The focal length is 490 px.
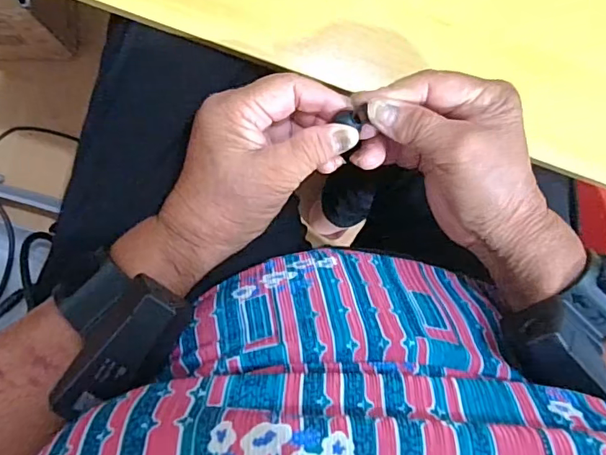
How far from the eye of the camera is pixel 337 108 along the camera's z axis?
28.8 centimetres

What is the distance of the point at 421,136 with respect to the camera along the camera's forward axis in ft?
0.88

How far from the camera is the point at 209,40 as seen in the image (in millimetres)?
308

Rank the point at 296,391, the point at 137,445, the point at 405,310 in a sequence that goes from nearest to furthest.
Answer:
the point at 137,445
the point at 296,391
the point at 405,310

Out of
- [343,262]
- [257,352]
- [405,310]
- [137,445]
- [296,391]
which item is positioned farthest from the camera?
[343,262]

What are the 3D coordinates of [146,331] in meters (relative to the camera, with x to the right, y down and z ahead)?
(-0.069, 0.045, 0.219)

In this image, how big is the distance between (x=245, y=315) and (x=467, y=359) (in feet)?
0.37

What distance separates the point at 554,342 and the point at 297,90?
0.602 feet

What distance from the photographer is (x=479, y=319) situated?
0.28 meters

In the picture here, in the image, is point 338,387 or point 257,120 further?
point 257,120

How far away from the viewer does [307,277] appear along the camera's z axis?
0.927 feet

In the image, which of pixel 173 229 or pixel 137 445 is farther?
pixel 173 229

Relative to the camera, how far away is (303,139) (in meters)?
0.28

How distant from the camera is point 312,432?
0.18m

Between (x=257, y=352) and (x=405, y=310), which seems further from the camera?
(x=405, y=310)

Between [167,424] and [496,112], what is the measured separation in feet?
0.74

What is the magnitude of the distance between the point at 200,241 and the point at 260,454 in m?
0.13

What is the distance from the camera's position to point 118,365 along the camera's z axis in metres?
0.22

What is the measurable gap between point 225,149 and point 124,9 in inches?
4.85

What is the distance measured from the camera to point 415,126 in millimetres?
270

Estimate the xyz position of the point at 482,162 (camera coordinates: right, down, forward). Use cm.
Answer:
(9.4, -3.5, 26.0)

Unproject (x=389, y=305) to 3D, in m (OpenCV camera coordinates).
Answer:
(0.046, 0.041, 0.269)
